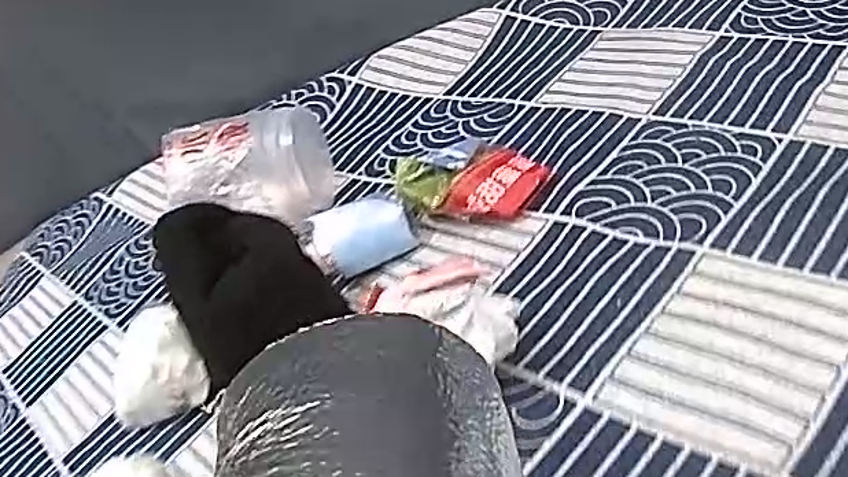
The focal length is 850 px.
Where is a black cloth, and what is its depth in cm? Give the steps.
Location: (243, 285)
Edges: (178, 310), (297, 238)
Span in pixels = sqrt((297 - 178)^2 + (310 - 238)^2) = 139 px
Real span ≈ 5.2 cm
Distance = focal length * real span / span in pixels = 850 * 5.2 / 139 = 31.8 cm
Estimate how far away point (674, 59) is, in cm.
38.8
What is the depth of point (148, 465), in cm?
28.0
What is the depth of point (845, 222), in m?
0.261
